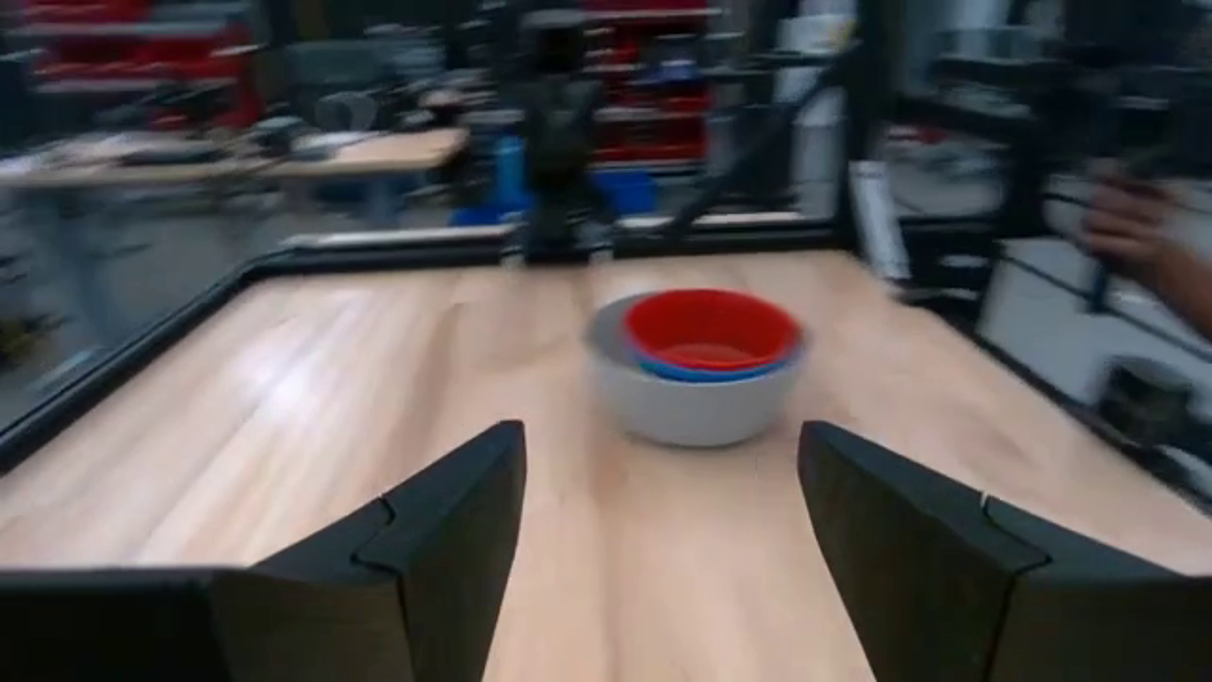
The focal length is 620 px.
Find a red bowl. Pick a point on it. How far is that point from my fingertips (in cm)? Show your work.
Where the fingertips would meet: pixel (668, 453), depth: about 11.0 cm
Red bowl: pixel (712, 330), depth: about 46.8 cm
Forward = object depth - fingertip depth = 46.8 - 11.0 = 35.8 cm
Right of the fingertips: about 6.7 cm
Down from the fingertips: about -3.1 cm
Distance = sqrt(forward^2 + right^2 + down^2) = sqrt(35.8^2 + 6.7^2 + (-3.1)^2) = 36.6 cm
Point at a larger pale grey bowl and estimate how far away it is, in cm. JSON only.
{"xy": [692, 415], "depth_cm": 38.4}
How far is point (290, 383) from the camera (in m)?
0.503
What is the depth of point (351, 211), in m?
2.893
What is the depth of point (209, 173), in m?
2.027
